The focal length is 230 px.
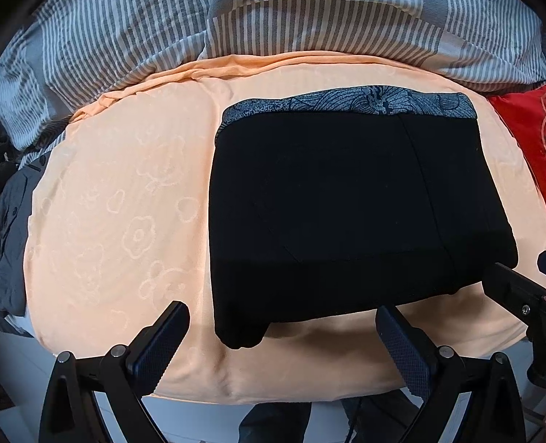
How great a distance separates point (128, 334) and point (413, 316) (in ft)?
1.00

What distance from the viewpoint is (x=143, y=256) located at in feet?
0.72

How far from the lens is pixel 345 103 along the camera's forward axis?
0.514 ft

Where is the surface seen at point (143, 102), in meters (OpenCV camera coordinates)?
(-0.217, -0.203, 0.293)

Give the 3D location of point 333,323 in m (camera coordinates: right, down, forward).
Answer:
(0.054, 0.090, 0.180)

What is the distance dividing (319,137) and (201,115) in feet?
0.68

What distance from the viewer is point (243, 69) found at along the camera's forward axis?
0.31 metres

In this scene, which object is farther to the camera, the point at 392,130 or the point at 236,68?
the point at 236,68

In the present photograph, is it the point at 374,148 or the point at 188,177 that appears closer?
the point at 374,148

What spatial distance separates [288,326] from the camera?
0.611 ft

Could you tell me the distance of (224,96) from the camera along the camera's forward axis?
29.4 centimetres

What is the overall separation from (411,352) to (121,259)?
0.911 ft

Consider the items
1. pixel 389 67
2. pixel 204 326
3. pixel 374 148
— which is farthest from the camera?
pixel 389 67

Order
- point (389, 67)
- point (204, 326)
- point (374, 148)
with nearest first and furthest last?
1. point (374, 148)
2. point (204, 326)
3. point (389, 67)

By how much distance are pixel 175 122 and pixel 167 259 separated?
19.3cm

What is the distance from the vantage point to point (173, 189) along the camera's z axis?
0.800ft

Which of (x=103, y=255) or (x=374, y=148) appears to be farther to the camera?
(x=103, y=255)

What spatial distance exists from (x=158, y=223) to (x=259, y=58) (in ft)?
0.98

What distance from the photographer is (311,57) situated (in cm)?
29.5

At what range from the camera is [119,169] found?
25.2cm

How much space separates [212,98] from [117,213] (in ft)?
0.69

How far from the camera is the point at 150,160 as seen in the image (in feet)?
0.84

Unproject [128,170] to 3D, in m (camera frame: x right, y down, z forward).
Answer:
(-0.194, -0.072, 0.251)
